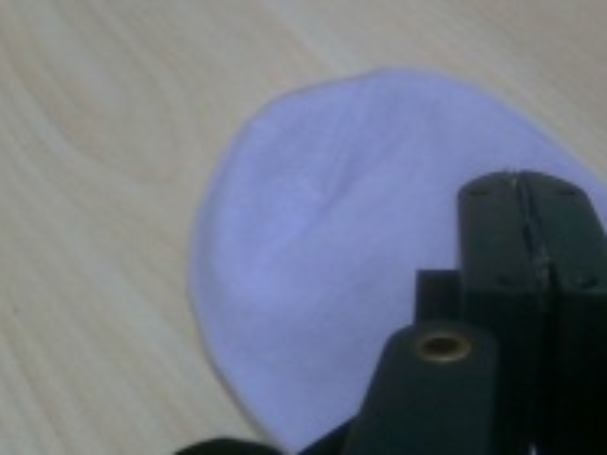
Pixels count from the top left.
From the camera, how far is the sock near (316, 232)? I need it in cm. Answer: 15.4
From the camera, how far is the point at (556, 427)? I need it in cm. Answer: 7.2
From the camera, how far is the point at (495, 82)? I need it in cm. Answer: 16.9
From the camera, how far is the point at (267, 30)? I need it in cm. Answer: 19.0
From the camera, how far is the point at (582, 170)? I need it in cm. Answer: 15.2
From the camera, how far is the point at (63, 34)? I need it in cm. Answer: 20.1
